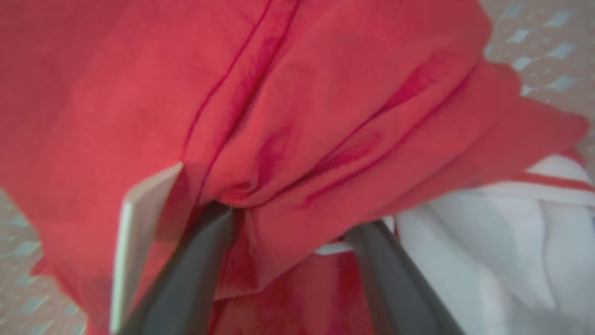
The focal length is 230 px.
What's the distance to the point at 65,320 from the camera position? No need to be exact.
roughly 4 inches
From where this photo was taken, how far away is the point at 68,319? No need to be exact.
roughly 4 inches
